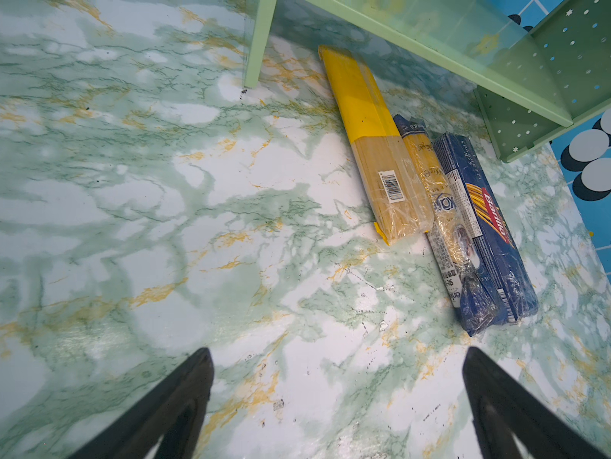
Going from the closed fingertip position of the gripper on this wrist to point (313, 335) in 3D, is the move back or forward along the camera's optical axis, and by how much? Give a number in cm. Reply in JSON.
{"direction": "forward", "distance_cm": 14.8}

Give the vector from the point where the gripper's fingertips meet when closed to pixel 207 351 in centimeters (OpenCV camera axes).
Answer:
(-4.7, -0.3, 0.6)

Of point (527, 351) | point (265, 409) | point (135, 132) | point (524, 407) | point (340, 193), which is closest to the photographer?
point (524, 407)

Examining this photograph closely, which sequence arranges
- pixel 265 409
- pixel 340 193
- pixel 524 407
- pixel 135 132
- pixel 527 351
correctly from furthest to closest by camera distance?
pixel 527 351
pixel 340 193
pixel 135 132
pixel 265 409
pixel 524 407

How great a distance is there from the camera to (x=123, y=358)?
198 millimetres

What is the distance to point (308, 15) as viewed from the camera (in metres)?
0.378

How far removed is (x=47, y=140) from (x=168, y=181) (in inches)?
3.25

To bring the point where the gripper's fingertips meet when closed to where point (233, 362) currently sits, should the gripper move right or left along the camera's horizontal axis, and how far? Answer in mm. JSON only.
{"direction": "left", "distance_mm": 66}

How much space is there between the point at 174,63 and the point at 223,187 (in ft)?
0.447

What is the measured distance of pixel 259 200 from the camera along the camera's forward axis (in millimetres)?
265

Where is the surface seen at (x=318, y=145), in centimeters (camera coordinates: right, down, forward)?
(1.8, -9.9, 31.3)

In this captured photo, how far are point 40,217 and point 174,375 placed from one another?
195 millimetres

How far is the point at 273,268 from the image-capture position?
250 millimetres

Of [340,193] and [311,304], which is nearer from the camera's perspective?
[311,304]

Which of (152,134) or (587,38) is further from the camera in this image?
(587,38)

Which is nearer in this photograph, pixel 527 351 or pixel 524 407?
pixel 524 407

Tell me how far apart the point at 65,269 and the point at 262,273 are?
0.437ft

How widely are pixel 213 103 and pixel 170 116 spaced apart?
4.4 cm

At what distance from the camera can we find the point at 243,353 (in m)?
0.222

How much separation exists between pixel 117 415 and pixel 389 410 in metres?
0.215

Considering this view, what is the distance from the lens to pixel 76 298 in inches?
7.82

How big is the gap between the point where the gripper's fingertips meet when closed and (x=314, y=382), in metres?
0.158

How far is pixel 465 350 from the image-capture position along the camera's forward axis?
0.302m

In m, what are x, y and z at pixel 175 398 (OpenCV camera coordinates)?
(-0.037, 0.046, 0.084)

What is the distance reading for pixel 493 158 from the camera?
0.462 m

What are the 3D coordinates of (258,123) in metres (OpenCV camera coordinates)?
(-0.051, -0.112, 0.290)

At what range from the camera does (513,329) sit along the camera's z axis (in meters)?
0.343
